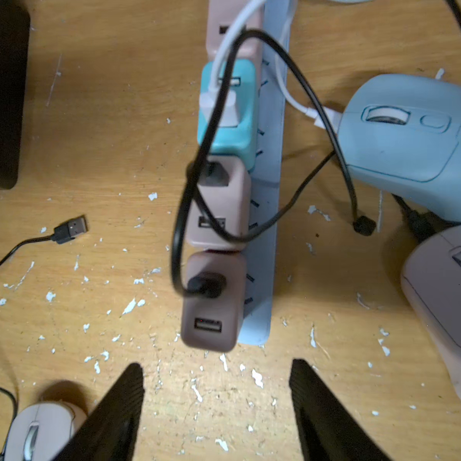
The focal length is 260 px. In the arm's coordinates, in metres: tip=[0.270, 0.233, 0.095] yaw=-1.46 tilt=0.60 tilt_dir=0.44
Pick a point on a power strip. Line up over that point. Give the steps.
Power strip: pixel (260, 319)
Where the gripper would land: (220, 357)
Offset right in the picture: about 0.016 m
Offset up in the picture: about 0.007 m
Picture right, in the arm's axes = (cos(yaw), sin(yaw)) = (cos(-1.46), sin(-1.46)) = (0.111, -0.994)
Picture up, in the arm's axes = (-sin(yaw), cos(yaw)) = (0.994, 0.111)
Move = offset right * picture right + offset up * picture up = 0.016 * (0.111, -0.994) + 0.007 * (0.994, 0.111) = (0.009, -0.015) m
New position = tip + move = (0.270, 0.233) + (0.009, -0.015) = (0.279, 0.218) m
Length of the move = sqrt(0.009^2 + (-0.015)^2) = 0.017 m
Lined up already (within 0.02 m)? 0.017 < 0.02, so yes
